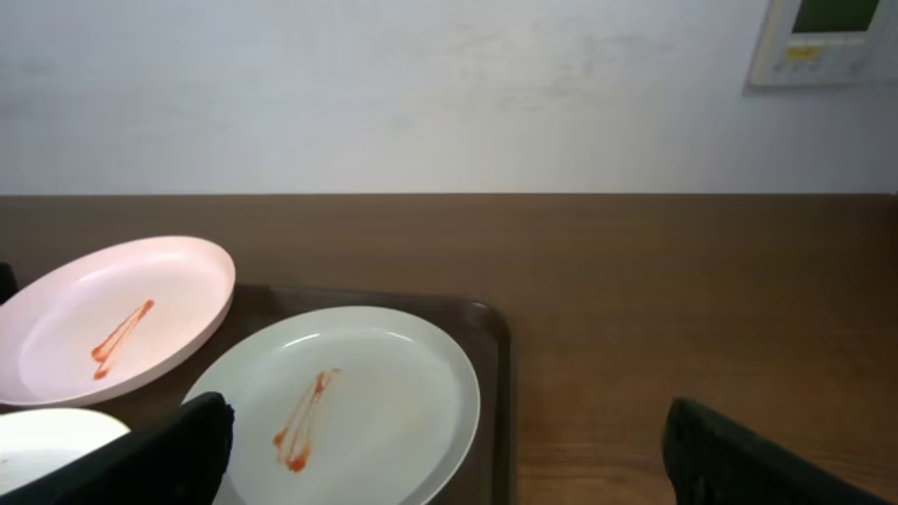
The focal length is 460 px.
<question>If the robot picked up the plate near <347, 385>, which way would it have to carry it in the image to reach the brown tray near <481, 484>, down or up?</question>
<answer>down</answer>
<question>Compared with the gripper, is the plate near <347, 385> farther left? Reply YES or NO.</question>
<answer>YES</answer>
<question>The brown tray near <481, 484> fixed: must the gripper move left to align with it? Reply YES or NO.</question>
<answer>NO</answer>
